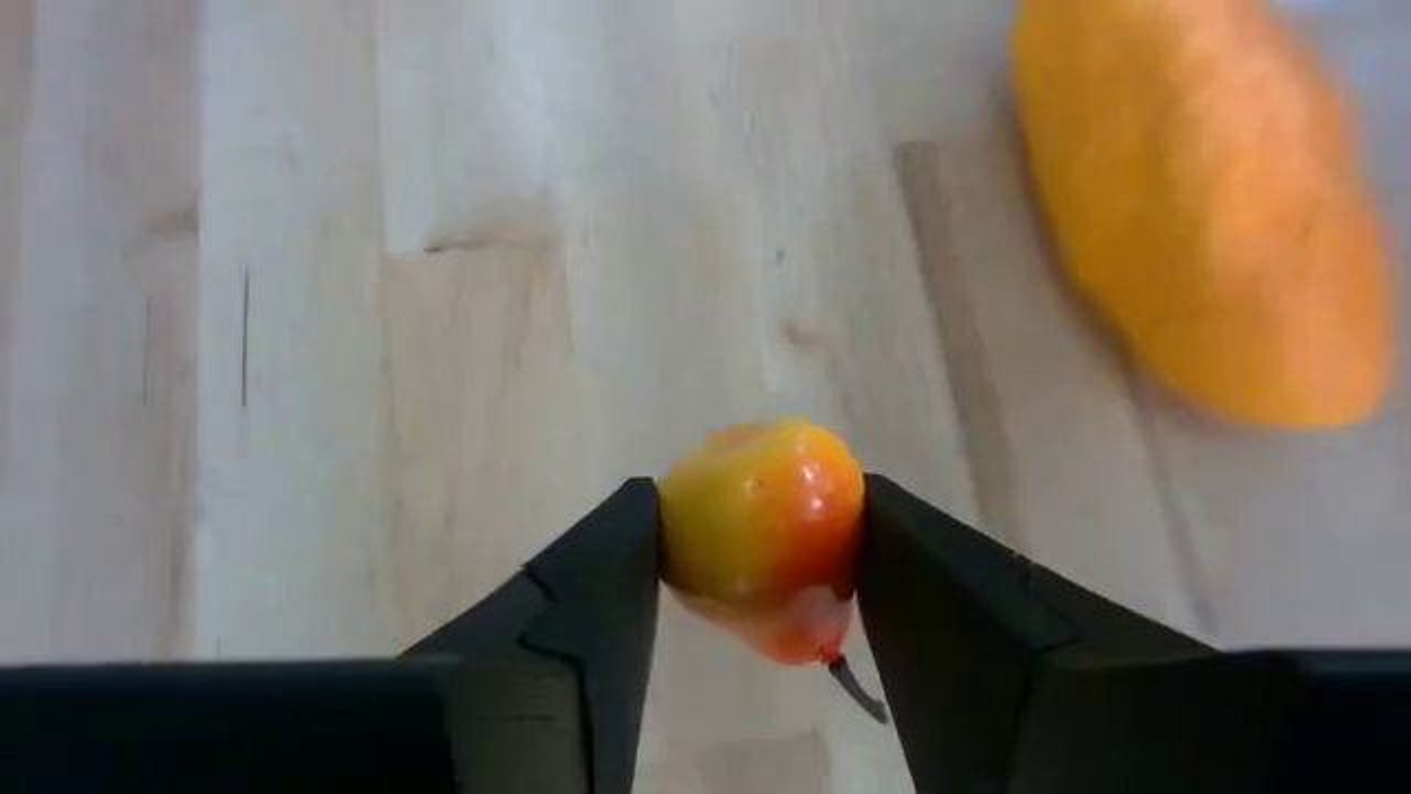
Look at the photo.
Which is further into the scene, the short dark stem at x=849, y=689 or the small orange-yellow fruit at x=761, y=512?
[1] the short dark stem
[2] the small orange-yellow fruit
[1] the short dark stem
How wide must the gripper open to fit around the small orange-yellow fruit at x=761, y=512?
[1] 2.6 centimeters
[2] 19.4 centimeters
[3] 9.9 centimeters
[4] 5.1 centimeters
[1] 2.6 centimeters
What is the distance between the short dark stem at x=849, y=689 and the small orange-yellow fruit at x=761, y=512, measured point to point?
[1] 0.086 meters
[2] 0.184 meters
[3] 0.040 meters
[1] 0.086 meters
